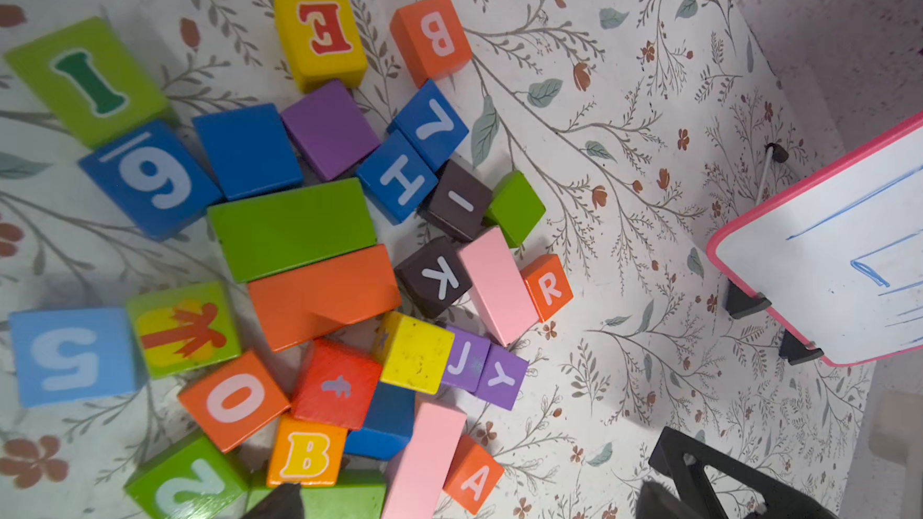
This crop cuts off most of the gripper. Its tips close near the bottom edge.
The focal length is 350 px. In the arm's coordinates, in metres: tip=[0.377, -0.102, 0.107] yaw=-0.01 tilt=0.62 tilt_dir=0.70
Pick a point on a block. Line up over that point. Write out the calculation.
Block: at (474, 474)
Going straight down, the gripper lands at: (392, 397)
Gap right in the picture ≈ 0.046 m
Gap up in the picture ≈ -0.051 m
Picture right, in the arm's axes = (cos(yaw), sin(yaw)) = (cos(-0.01), sin(-0.01)) = (1.000, -0.010)
Picture up, in the arm's axes = (-sin(yaw), cos(yaw)) = (0.010, 1.000)
Move = gap right · picture right + gap up · picture up = 0.046 · (1.000, -0.010) + (-0.051) · (0.010, 1.000) = (0.045, -0.051) m
Goal = tip + move = (0.377, -0.102) + (0.045, -0.051) = (0.422, -0.153) m
Length of the move = √(0.045² + (-0.051)²) = 0.068 m
Lined up already (within 0.02 m)? 0.068 ≥ 0.02, so no
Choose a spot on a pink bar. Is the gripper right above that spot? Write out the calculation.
Pink bar: at (422, 464)
Going straight down, the gripper lands at: (392, 397)
Gap right in the picture ≈ 0.014 m
Gap up in the picture ≈ -0.036 m
Picture right, in the arm's axes = (cos(yaw), sin(yaw)) = (cos(-0.01), sin(-0.01)) = (1.000, -0.010)
Picture up, in the arm's axes = (-sin(yaw), cos(yaw)) = (0.010, 1.000)
Move = gap right · picture right + gap up · picture up = 0.014 · (1.000, -0.010) + (-0.036) · (0.010, 1.000) = (0.014, -0.036) m
Goal = tip + move = (0.377, -0.102) + (0.014, -0.036) = (0.391, -0.138) m
Length of the move = √(0.014² + (-0.036)²) = 0.039 m
Lined up (within 0.02 m)? 0.039 ≥ 0.02, so no
